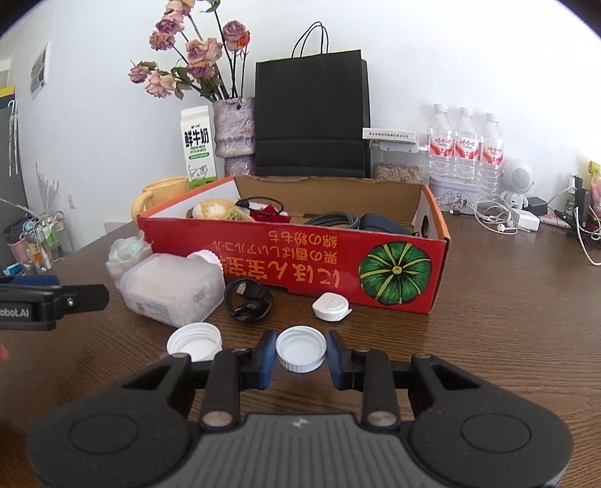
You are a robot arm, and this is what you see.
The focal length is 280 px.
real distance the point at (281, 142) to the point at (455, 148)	38.9 centimeters
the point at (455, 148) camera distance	50.5 centimeters
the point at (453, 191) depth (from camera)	47.2 centimeters
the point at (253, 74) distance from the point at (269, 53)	7.4 centimeters
